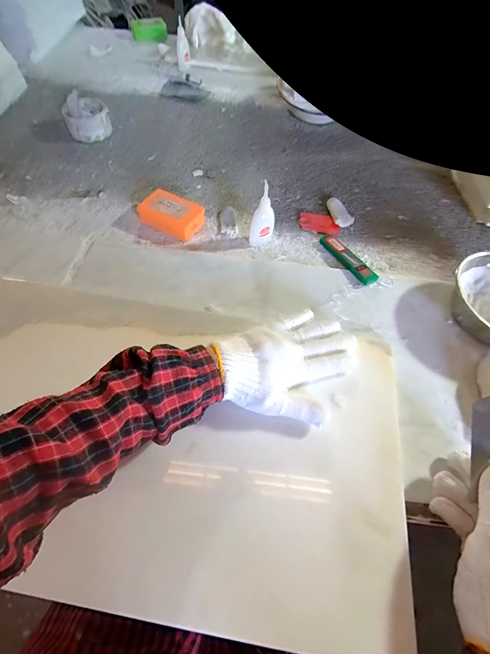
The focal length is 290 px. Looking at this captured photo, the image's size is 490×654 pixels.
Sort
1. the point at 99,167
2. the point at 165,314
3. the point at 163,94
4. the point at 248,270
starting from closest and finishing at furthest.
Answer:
the point at 165,314 < the point at 248,270 < the point at 99,167 < the point at 163,94

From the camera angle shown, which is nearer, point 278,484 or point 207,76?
point 278,484

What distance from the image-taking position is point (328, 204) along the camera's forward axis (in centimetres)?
52.0

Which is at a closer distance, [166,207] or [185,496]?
[185,496]

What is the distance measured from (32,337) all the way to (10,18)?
755mm

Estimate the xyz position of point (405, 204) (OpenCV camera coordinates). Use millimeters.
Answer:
(303, -231, 545)

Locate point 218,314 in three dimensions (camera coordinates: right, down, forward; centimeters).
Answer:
(-3.6, -1.7, 39.2)

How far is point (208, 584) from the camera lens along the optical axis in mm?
261

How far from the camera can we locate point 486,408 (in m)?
0.281

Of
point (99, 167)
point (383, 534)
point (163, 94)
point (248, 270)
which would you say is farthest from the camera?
point (163, 94)

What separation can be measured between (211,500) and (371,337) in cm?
27.7

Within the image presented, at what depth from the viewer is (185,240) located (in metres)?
0.458

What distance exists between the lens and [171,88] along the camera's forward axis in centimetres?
69.8

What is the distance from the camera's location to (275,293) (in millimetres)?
416

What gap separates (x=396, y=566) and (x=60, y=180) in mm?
721

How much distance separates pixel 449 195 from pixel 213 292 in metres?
0.519

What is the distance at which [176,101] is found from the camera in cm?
67.6

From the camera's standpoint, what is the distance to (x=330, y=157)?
61.2 cm

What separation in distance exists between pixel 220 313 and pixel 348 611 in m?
0.325

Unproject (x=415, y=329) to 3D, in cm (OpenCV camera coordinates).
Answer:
(23.7, 0.3, 40.1)

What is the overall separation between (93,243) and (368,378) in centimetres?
44.3

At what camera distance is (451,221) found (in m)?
0.528

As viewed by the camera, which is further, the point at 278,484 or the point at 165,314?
the point at 165,314
